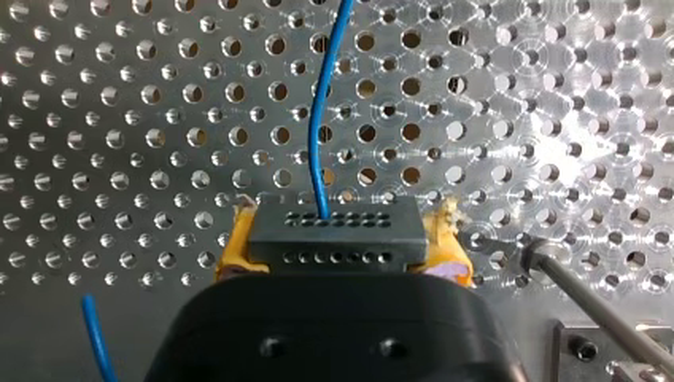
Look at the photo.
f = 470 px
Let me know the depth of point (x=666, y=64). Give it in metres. That's 0.201 m.
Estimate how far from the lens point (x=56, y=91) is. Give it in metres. Point (x=56, y=91) sits about 0.227 m away.
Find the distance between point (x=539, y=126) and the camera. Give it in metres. It's 0.210 m away.
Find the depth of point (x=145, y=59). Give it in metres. 0.221 m, roughly.
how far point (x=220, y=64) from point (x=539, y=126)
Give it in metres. That's roughly 0.146 m.
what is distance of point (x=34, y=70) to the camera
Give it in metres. Maybe 0.227 m.
